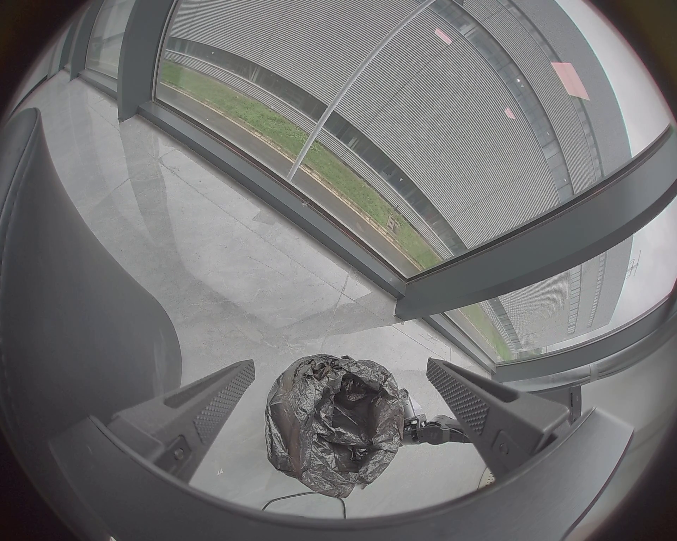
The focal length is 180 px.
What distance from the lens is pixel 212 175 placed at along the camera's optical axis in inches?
18.48

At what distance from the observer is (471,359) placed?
3.305ft

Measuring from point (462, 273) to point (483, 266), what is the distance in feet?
0.257

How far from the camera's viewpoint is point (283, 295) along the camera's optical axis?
475mm

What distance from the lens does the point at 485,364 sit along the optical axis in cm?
105.6

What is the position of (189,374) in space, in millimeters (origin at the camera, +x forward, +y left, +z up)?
(280, 309, -214)

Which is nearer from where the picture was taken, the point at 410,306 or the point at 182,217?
the point at 182,217

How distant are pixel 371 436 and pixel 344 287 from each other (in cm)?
42.5

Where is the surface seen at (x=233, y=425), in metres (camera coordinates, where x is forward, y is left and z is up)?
(0.291, 0.230, -0.338)

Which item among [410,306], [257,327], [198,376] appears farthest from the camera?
[410,306]

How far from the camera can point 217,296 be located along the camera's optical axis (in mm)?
380

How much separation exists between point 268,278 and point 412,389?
0.675m

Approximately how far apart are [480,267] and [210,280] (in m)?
0.762

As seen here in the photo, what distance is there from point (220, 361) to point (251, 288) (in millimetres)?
189

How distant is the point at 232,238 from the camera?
0.447 m

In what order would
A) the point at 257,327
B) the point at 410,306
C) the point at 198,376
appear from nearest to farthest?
1. the point at 198,376
2. the point at 257,327
3. the point at 410,306

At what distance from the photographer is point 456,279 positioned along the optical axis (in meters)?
0.549

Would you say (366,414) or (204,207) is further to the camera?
(204,207)

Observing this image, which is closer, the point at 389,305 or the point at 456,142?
the point at 456,142

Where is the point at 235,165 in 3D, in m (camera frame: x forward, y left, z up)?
(0.483, 0.331, 0.341)

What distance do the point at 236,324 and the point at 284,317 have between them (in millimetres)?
123

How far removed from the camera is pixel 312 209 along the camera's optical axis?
596mm

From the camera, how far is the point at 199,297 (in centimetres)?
35.5
